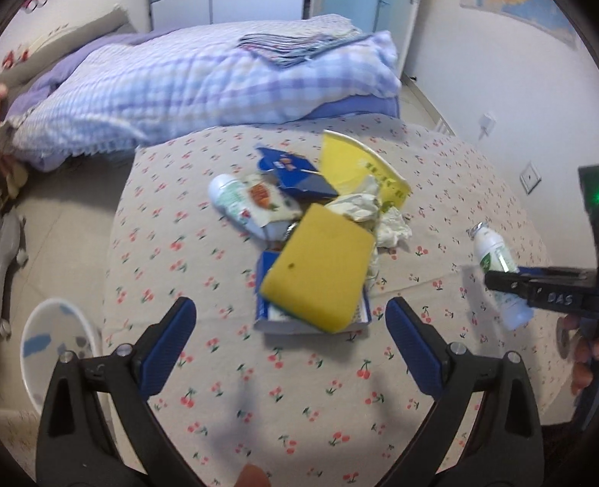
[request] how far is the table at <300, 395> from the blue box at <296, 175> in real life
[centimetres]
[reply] That's roughly 20.4 cm.
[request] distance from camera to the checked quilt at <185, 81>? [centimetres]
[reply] 34.0 cm.
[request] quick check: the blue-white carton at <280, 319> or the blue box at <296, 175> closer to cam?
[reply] I'd say the blue-white carton.
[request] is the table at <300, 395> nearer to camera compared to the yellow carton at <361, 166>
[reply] yes
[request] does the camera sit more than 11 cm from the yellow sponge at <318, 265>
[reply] yes
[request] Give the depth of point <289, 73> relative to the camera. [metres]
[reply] About 0.288 m.
